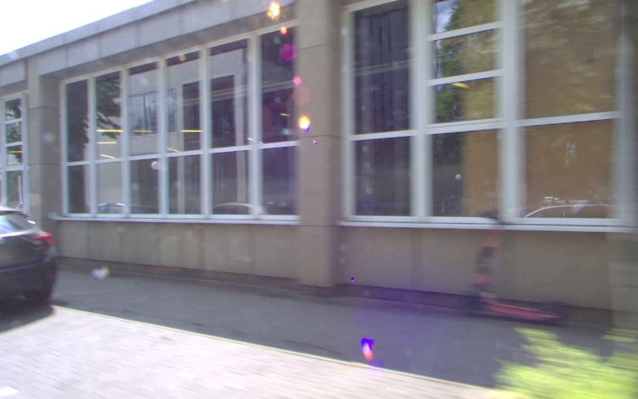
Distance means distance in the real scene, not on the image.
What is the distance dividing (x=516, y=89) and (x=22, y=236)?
6523 mm

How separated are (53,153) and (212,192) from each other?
4949 millimetres

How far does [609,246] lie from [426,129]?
257 centimetres

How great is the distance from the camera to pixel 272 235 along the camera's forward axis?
7412 mm

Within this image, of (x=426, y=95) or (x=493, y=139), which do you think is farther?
(x=426, y=95)

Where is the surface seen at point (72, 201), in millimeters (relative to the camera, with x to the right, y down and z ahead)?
(-5928, 50, 11084)

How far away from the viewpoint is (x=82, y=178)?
1128 centimetres

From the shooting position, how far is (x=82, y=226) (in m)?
10.3

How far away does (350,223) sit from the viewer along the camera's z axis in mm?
6744

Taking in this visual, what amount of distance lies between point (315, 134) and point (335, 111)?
436 mm

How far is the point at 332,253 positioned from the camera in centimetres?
650

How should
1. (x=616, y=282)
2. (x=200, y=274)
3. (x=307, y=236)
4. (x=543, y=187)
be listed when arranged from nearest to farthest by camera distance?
(x=616, y=282) → (x=543, y=187) → (x=307, y=236) → (x=200, y=274)

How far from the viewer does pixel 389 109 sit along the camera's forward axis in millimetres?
23587

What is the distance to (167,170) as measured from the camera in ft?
29.7

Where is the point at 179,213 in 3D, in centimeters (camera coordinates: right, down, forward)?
(-267, 26, 882)

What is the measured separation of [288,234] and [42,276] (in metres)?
3.42

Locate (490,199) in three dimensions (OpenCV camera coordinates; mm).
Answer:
(2221, 1, 5837)

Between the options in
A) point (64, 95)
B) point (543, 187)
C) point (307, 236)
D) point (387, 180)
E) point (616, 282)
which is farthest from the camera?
point (64, 95)

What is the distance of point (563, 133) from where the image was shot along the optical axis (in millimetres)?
5351

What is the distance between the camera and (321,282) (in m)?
6.47

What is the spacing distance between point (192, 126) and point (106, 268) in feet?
51.5

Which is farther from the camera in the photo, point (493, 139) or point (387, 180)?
point (387, 180)

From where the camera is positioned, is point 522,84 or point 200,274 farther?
point 200,274
